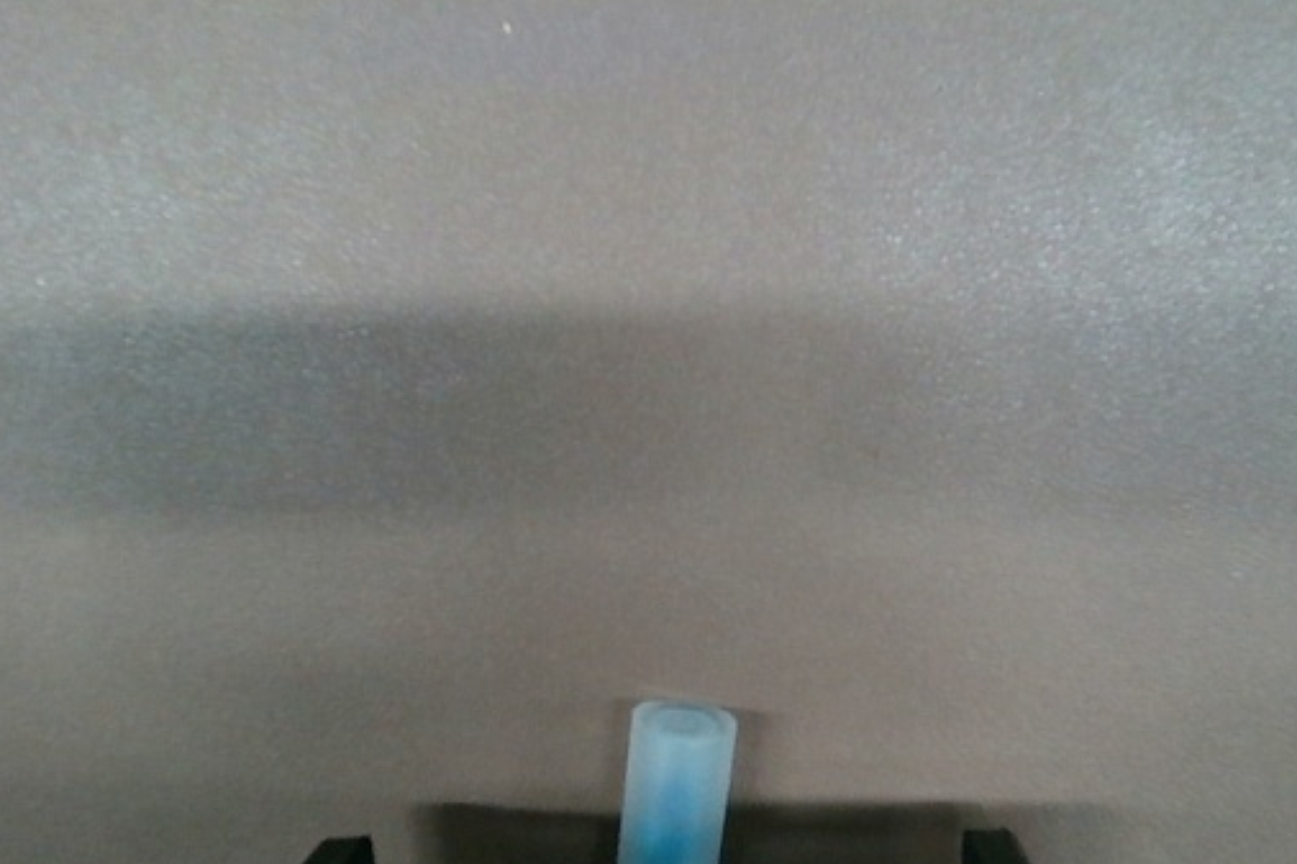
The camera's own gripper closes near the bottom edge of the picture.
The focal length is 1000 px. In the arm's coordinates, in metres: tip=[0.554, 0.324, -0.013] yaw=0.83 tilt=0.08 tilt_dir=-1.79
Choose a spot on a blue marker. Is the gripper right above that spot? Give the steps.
Blue marker: pixel (683, 742)
Spot straight below the gripper: (671, 849)
Error right in the image ≈ 0.004 m
Error up in the image ≈ 0.025 m
Image right, in the arm's axes = (cos(yaw), sin(yaw)) = (cos(0.83), sin(0.83)) = (0.675, 0.738)
Image up, in the arm's axes = (-sin(yaw), cos(yaw)) = (-0.738, 0.675)
Move = error right × image right + error up × image up = 0.004 × (0.675, 0.738) + 0.025 × (-0.738, 0.675) = (-0.016, 0.020) m
Goal = tip + move = (0.554, 0.324) + (-0.016, 0.020) = (0.538, 0.344) m
Length of the move = √((-0.016)² + 0.020²) = 0.026 m
Lined up (within 0.02 m)? 0.026 ≥ 0.02, so no
